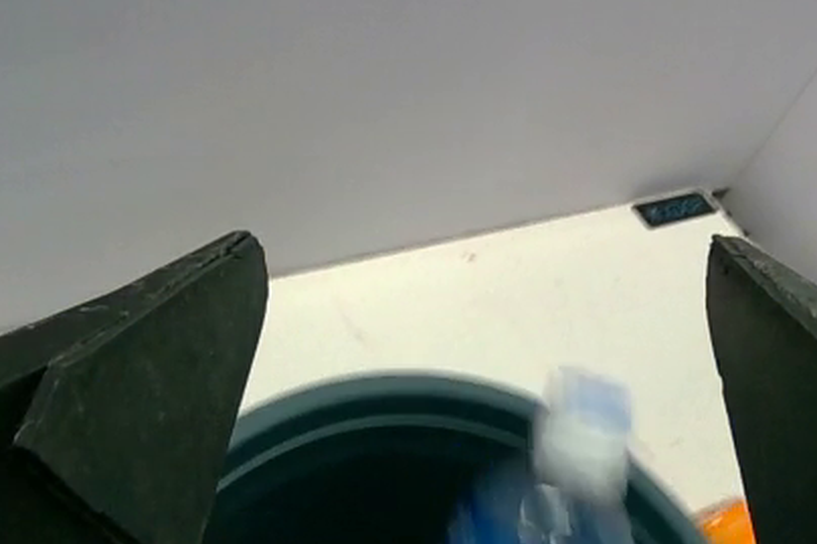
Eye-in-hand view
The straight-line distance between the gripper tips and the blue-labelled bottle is 12.7 cm.
